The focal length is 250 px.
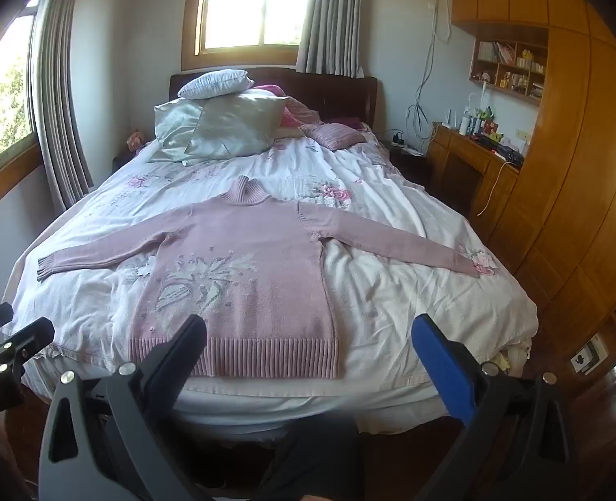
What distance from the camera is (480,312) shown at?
499mm

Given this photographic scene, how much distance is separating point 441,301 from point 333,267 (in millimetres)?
278

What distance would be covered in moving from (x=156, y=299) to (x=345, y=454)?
1.616 feet

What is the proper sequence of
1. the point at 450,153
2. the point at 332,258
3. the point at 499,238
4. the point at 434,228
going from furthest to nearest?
the point at 450,153, the point at 499,238, the point at 434,228, the point at 332,258

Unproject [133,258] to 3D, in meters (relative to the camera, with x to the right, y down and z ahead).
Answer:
(-0.474, 0.024, 0.557)

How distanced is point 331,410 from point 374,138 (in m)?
1.730

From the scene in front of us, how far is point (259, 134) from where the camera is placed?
115.1 centimetres

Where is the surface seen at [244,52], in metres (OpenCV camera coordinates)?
(-0.551, -1.699, 1.593)

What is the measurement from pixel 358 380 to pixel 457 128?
255.6cm

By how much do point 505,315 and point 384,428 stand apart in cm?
43.0

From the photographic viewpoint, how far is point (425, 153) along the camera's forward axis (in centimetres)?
228.5

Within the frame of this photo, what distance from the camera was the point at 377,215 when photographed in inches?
31.00

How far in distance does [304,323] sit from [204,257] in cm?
30.3

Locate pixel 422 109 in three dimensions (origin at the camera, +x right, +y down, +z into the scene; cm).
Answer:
(115.0, -141.4, 201.5)

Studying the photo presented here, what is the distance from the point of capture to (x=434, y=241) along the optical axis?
0.705 metres

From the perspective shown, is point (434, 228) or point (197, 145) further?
point (197, 145)

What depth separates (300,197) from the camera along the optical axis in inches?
32.73

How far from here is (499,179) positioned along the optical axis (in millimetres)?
1398

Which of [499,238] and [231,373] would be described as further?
[499,238]

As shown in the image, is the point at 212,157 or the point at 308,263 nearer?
the point at 308,263

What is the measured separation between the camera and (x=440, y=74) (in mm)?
1772

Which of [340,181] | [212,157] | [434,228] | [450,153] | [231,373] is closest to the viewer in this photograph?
[231,373]

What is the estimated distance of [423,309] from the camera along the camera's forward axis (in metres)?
0.512
